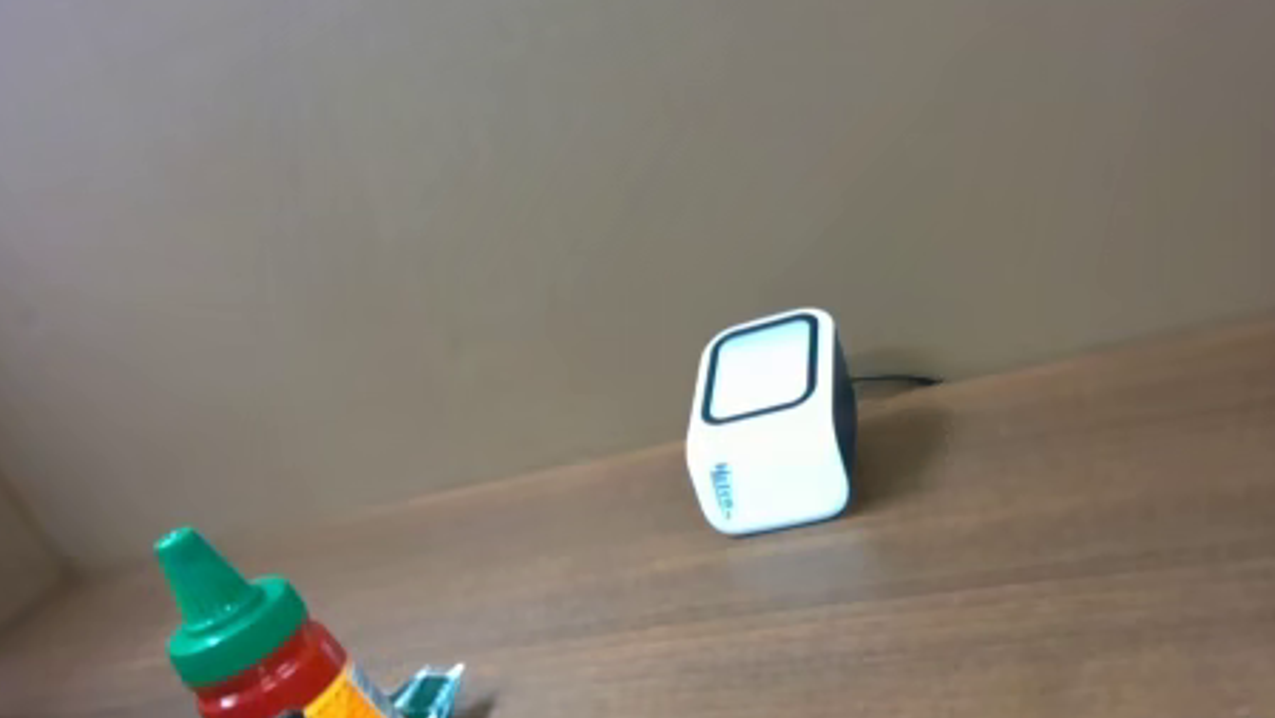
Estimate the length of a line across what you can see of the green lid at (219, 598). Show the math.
True size ~ 4.7 cm
Opposite edges: (184, 528), (252, 663)
Size in pixels = sqrt((252 - 184)**2 + (663 - 528)**2) = 151 px
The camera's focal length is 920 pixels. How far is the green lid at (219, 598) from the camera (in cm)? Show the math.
Depth = focal length * true size / size in pixels = 920 * 4.7 / 151 = 28.6 cm
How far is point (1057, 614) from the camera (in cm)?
39.1
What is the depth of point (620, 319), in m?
0.670
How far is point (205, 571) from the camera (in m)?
0.284
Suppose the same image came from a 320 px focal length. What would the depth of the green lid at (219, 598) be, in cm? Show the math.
Depth = focal length * true size / size in pixels = 320 * 4.7 / 151 = 10.0 cm
